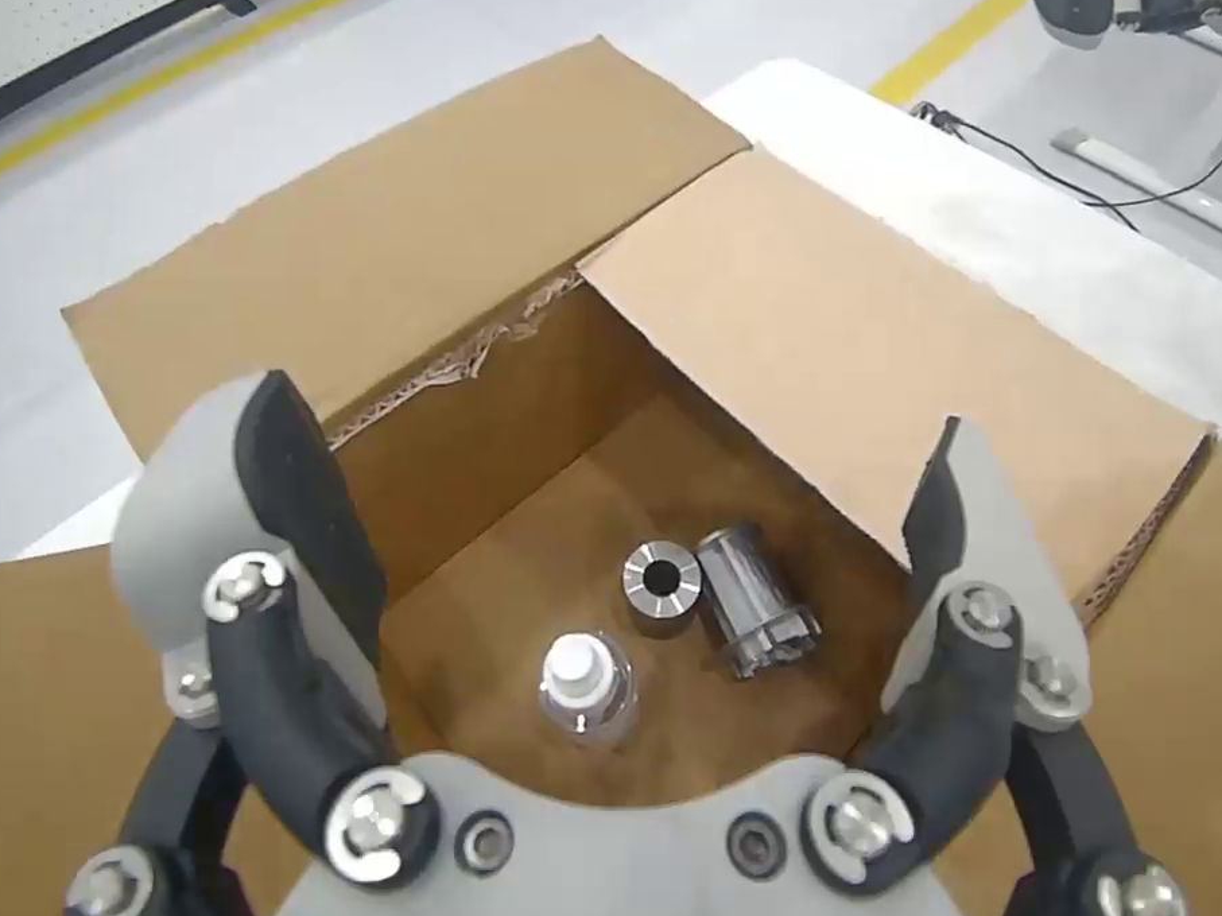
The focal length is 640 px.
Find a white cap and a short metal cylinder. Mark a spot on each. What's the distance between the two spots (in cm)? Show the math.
White cap: at (578, 664), depth ≈ 22.4 cm
Short metal cylinder: at (763, 625), depth ≈ 31.0 cm
Difference across the image ≈ 8.6 cm
Depth difference = 31.0 - 22.4 = 8.6 cm
Straight-line distance = √(difference across the image² + depth difference²) = √(8.6² + 8.6²) = 12.2 cm
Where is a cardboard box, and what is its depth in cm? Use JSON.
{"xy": [578, 323], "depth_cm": 32.6}
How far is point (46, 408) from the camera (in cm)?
123.0
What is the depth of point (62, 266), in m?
1.44
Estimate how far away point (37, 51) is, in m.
1.65
